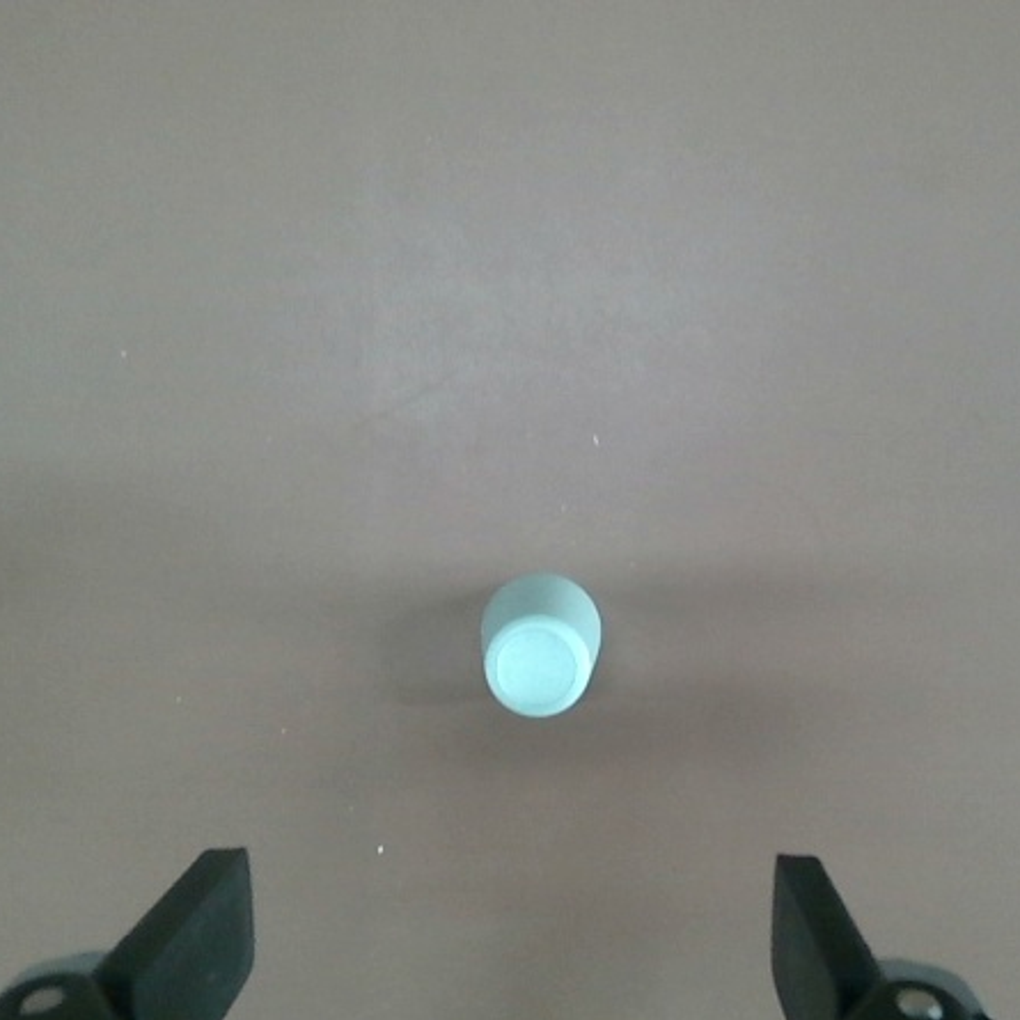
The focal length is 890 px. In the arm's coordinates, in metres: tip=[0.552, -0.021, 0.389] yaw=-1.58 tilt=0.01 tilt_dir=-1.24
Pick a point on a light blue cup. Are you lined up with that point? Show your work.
Light blue cup: at (542, 620)
Going straight down, the gripper lands at: (549, 587)
Gap right in the picture ≈ -0.004 m
Gap up in the picture ≈ -0.010 m
Picture right, in the arm's axes = (cos(yaw), sin(yaw)) = (cos(-1.58), sin(-1.58)) = (-0.009, -1.000)
Picture up, in the arm's axes = (-sin(yaw), cos(yaw)) = (1.000, -0.009)
Move = gap right × picture right + gap up × picture up = -0.004 × (-0.009, -1.000) + (-0.010) × (1.000, -0.009) = (-0.010, 0.004) m
New position = tip + move = (0.552, -0.021) + (-0.010, 0.004) = (0.542, -0.017) m
Distance to move = √((-0.010)² + 0.004²) = 0.011 m
Lined up (within 0.02 m)? 0.011 < 0.02, so yes
